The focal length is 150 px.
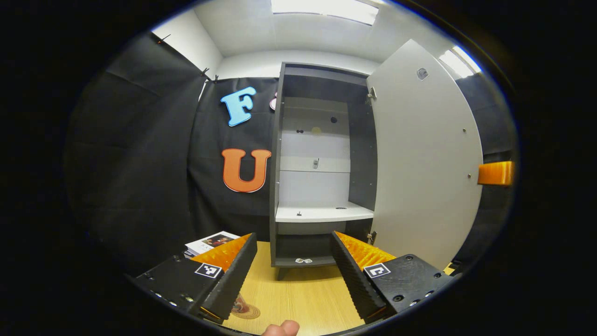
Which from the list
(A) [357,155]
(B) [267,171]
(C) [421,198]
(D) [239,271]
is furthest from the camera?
(B) [267,171]

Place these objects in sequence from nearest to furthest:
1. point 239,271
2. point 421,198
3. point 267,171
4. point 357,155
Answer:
1. point 239,271
2. point 421,198
3. point 357,155
4. point 267,171

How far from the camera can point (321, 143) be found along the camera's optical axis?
2.334 ft

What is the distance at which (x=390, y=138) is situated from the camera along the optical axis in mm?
386

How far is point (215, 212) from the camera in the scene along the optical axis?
809 mm

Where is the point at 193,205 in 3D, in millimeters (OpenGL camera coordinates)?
(-698, -280, -794)

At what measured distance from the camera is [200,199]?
80.3 centimetres

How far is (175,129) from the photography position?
686 millimetres

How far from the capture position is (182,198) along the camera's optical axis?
0.724 meters

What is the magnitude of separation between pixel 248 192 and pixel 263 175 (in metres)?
0.145

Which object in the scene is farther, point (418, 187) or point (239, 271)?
point (418, 187)

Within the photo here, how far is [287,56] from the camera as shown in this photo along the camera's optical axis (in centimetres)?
109.1

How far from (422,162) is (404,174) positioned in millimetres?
75

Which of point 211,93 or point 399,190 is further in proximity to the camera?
point 211,93

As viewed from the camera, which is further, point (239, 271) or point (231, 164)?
point (231, 164)

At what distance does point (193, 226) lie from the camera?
75.9cm

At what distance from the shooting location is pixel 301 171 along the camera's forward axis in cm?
69.7

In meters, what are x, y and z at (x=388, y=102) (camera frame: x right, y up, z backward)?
(0.293, 0.243, -0.372)

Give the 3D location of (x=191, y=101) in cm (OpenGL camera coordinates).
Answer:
(-77.5, 56.0, -78.3)

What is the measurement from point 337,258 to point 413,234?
0.292 meters

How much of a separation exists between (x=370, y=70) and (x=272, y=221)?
1688 millimetres

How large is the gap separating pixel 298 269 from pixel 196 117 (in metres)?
1.228

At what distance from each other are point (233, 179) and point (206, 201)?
25.5 centimetres
